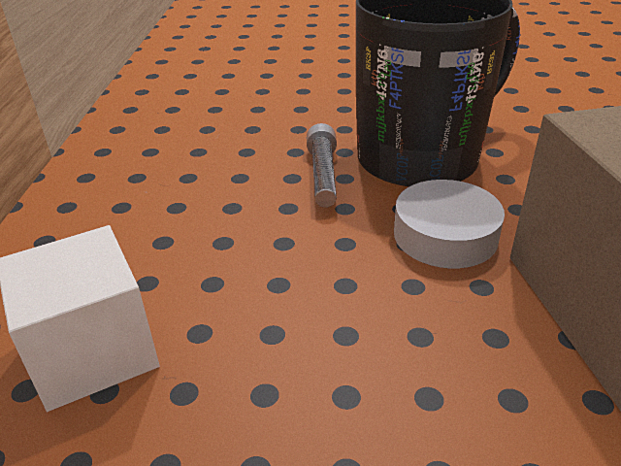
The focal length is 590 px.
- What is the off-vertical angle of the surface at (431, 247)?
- approximately 0°
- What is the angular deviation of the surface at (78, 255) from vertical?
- approximately 90°
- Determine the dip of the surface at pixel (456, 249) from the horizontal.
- approximately 90°
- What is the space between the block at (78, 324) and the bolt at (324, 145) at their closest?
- approximately 10.7cm
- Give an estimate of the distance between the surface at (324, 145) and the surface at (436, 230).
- approximately 10.4cm
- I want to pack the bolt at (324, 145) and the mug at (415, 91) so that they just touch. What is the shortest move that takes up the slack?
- approximately 1.3cm
